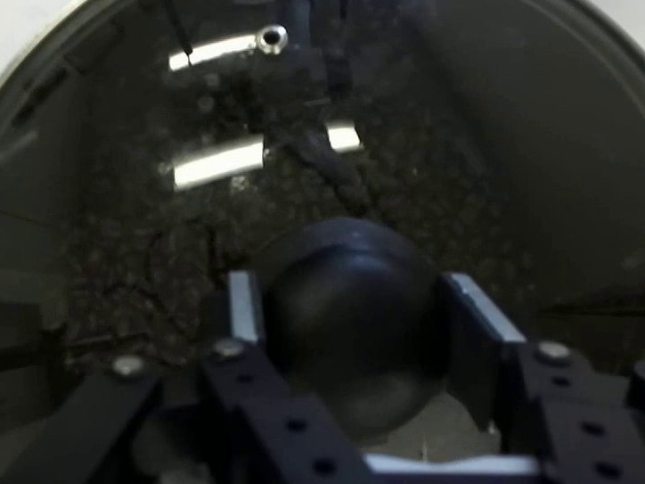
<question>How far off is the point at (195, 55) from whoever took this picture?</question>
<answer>21.2 centimeters</answer>
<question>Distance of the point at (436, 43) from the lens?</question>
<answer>22.1 centimeters</answer>
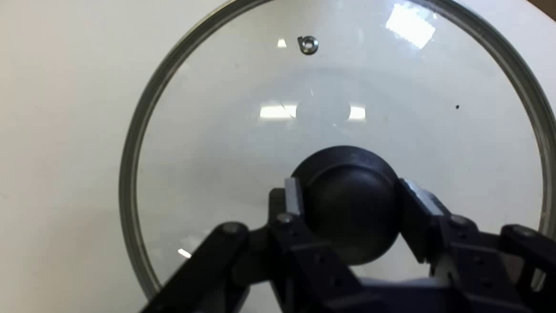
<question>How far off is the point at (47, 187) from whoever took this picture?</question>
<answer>31.5 centimeters</answer>
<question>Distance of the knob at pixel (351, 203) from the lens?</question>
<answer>15.3 centimeters</answer>
